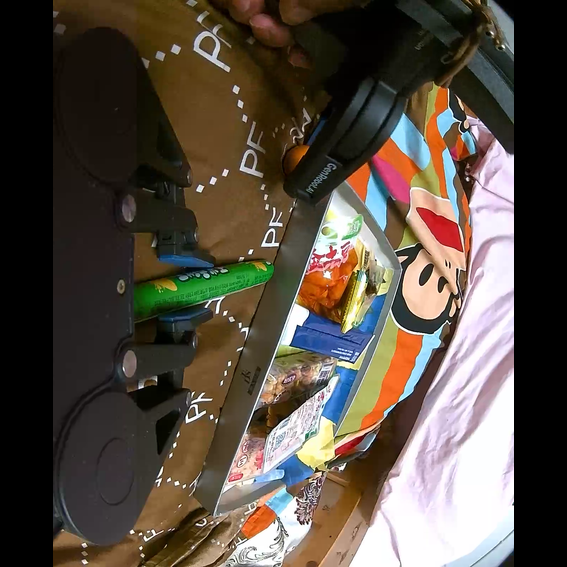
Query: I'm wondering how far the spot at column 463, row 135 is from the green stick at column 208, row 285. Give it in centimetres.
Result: 78
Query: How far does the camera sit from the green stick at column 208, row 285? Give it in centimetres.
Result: 13
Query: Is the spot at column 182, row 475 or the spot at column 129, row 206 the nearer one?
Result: spot at column 129, row 206
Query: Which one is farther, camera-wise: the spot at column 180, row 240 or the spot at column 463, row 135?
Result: spot at column 463, row 135
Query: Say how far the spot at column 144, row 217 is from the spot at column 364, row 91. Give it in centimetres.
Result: 9
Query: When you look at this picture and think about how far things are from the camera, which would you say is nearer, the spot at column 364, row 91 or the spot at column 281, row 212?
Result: spot at column 364, row 91
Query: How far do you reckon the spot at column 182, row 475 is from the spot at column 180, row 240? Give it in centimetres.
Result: 20
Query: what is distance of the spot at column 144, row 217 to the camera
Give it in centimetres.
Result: 6
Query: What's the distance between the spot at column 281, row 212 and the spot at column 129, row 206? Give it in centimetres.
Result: 16
